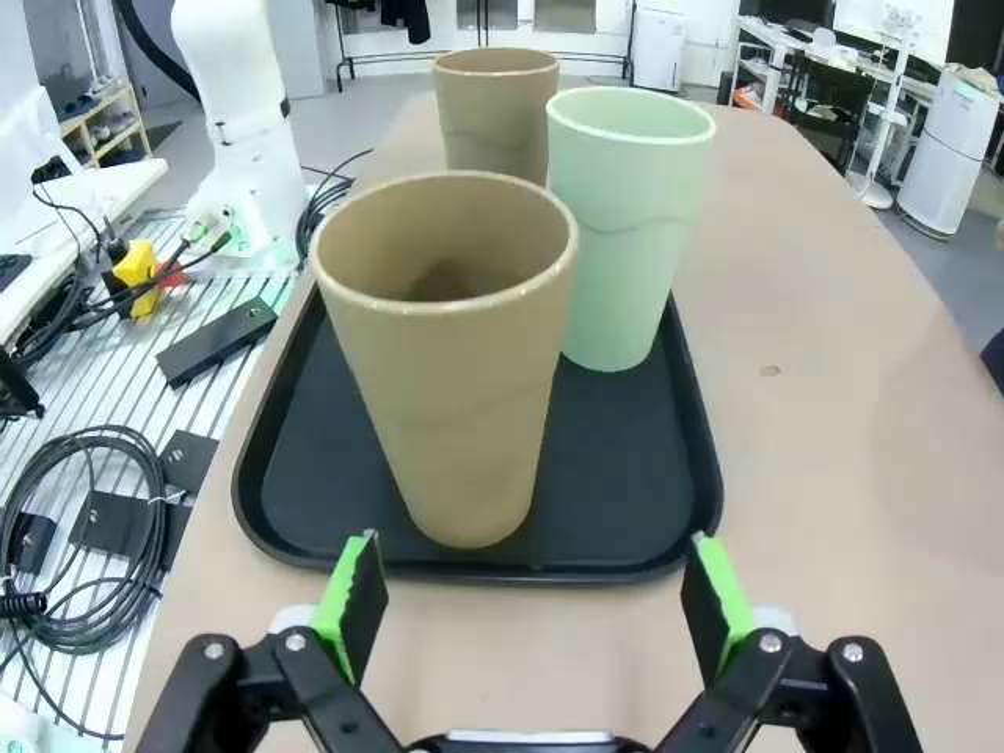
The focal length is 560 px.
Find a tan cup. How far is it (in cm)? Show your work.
Pixel: (444, 267)
Opposite edges: (414, 177), (536, 475)
Size in pixels = √((536 - 414)² + (475 - 177)²) = 322 px
Real size ≈ 13.7 cm
Distance from the camera = focal length × real size / size in pixels = 560 × 13.7 / 322 = 23.8 cm
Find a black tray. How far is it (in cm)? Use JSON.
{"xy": [629, 479], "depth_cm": 29.7}
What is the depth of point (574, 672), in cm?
23.0
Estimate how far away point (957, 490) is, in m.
0.284
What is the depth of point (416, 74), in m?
3.726
